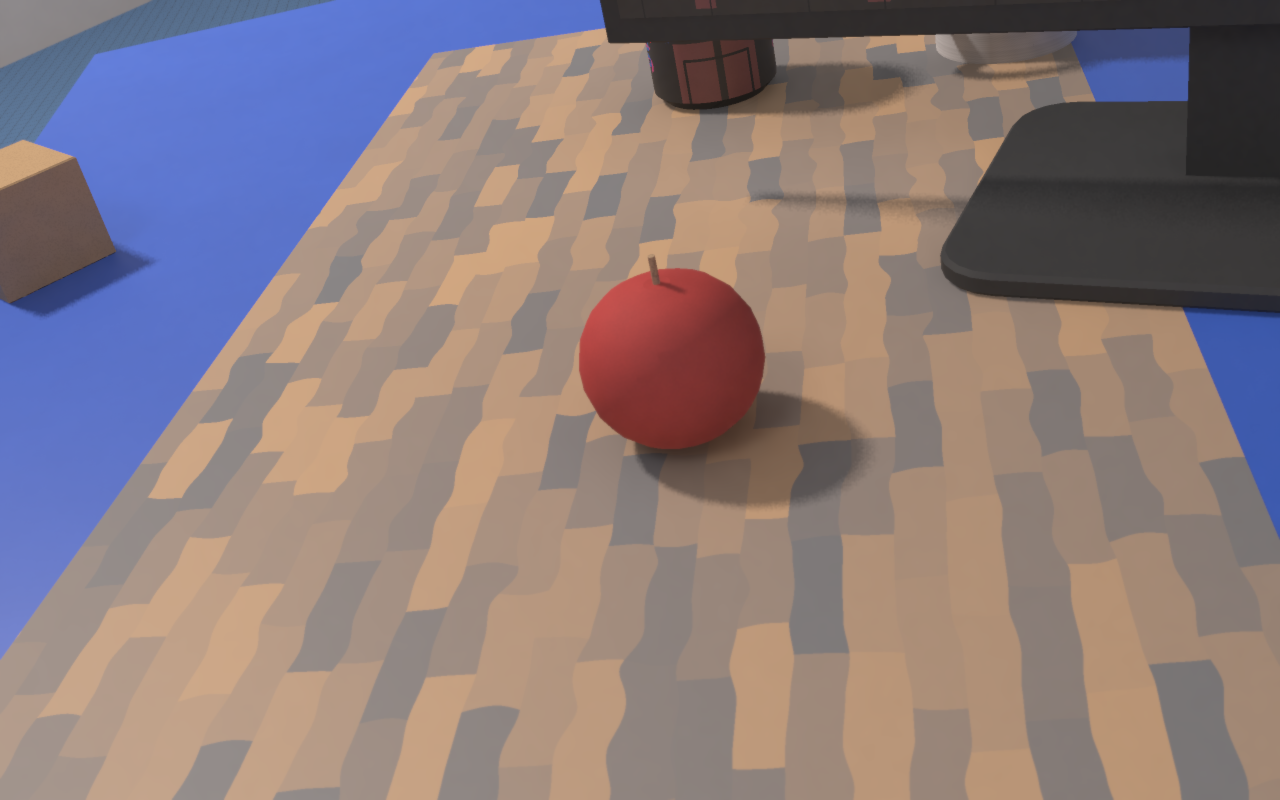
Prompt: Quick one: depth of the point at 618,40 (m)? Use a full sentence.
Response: The point at 618,40 is at a depth of 0.630 meters.

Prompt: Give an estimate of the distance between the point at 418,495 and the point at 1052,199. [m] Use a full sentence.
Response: A straight line from the point at 418,495 to the point at 1052,199 would be 0.283 meters long.

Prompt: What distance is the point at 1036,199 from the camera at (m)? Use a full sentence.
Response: Seen from the camera, the point at 1036,199 lies at a depth of 0.567 meters.

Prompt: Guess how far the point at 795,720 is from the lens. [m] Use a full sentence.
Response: The point at 795,720 lies at roughly 0.364 meters from the camera.

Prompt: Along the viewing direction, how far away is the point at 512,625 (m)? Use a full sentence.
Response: In this image, the depth of the point at 512,625 is roughly 0.417 meters.

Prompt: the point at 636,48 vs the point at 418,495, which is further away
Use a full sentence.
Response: Of the point at 636,48 and the point at 418,495, the camera is farther from the point at 636,48.

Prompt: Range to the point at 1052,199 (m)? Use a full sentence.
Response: From the lens, the point at 1052,199 is about 0.565 meters away.

